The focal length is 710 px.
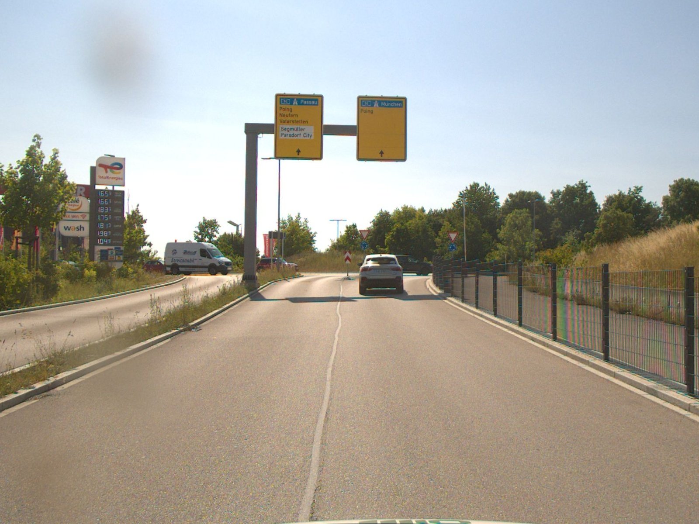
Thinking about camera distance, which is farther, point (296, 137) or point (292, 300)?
point (296, 137)

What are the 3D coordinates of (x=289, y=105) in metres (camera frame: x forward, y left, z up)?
(33.75, 2.86, 7.14)

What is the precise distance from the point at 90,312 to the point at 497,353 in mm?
12882

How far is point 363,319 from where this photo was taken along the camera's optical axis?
17.7 metres

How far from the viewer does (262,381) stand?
9.15 m

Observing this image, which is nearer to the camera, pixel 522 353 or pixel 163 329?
pixel 522 353

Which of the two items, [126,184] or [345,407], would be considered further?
[126,184]

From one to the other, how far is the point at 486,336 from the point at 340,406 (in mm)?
6934

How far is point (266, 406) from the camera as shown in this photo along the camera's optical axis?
293 inches

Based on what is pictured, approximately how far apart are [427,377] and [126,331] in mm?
8611

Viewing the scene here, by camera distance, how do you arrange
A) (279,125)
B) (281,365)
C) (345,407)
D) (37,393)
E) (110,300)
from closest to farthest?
(345,407)
(37,393)
(281,365)
(110,300)
(279,125)

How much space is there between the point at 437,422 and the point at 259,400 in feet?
7.15

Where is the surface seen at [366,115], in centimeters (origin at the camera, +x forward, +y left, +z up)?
(3379, -81, 670)

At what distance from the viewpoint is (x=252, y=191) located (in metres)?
33.8

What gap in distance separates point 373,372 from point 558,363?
2793 mm

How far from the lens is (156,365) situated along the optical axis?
34.8 feet

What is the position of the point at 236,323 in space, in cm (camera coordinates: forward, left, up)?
(1753, 279, -146)

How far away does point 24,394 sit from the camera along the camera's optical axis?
7.97m

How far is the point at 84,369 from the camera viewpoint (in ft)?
32.0

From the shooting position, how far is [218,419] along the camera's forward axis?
6941mm

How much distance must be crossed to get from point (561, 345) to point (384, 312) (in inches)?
327

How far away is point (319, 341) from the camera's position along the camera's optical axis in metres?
13.4

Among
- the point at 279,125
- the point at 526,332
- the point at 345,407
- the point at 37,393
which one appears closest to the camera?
the point at 345,407
